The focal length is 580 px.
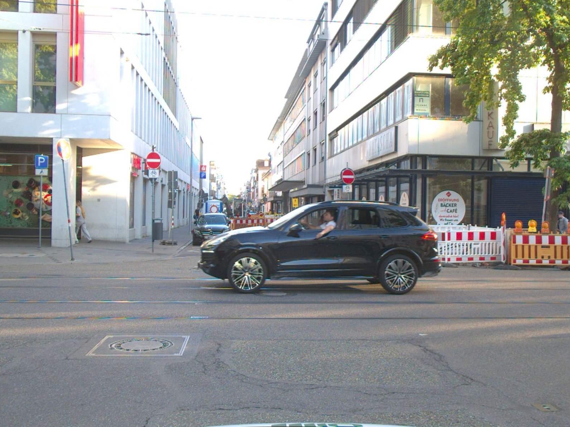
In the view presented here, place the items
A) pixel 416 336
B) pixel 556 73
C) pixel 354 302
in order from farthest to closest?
pixel 556 73 > pixel 354 302 > pixel 416 336

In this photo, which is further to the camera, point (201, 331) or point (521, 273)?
point (521, 273)

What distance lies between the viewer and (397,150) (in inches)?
944

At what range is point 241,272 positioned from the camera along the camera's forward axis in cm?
1062

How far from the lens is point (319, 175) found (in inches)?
1803

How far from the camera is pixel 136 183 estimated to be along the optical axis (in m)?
28.4

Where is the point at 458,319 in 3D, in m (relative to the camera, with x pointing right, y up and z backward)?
(2.52, -1.47, -8.38)

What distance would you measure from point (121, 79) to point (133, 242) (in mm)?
6556

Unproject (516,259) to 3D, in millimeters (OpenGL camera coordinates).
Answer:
(6967, -1312, -17274)

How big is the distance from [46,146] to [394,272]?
18464 mm

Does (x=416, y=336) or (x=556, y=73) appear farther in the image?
(x=556, y=73)

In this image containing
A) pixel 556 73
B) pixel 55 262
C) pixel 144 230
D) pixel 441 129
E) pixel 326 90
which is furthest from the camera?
pixel 326 90

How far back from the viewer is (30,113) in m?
20.9

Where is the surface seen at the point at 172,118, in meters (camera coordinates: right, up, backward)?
(-8.14, 6.58, -41.62)

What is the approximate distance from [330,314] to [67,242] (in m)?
15.0

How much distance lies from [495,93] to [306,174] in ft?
119

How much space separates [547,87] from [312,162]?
102 ft

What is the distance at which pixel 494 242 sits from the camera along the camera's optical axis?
18.3 m

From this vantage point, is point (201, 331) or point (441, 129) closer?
point (201, 331)

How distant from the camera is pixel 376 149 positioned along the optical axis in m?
27.1

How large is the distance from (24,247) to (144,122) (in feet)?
32.5

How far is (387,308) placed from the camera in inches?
366

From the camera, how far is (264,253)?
1077 cm
